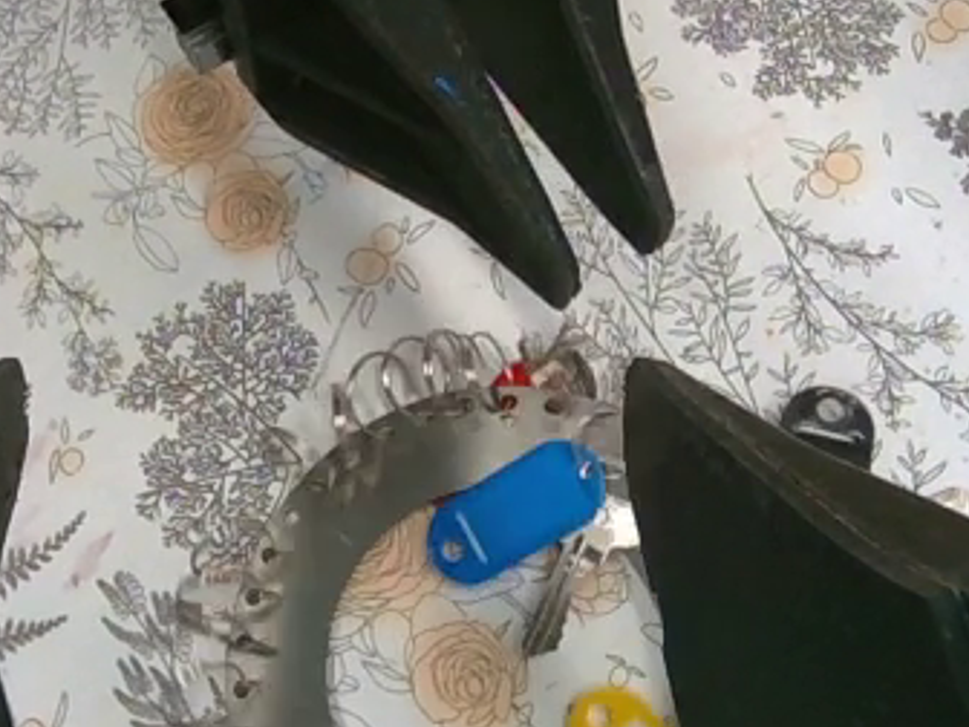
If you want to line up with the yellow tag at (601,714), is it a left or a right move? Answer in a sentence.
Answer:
For the yellow tag at (601,714), it's right.
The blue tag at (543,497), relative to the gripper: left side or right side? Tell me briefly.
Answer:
Going by the photo, right.
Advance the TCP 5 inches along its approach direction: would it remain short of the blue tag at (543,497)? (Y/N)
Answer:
N
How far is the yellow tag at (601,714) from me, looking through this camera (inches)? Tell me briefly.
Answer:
Estimated at 10.7 inches.
